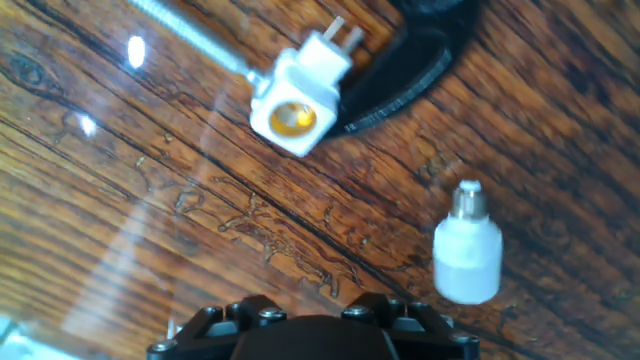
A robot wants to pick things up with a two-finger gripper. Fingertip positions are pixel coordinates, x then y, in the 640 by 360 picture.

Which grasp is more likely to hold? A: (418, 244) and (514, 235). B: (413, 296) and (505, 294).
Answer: A

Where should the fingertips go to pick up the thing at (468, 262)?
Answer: [[421, 241], [512, 236]]

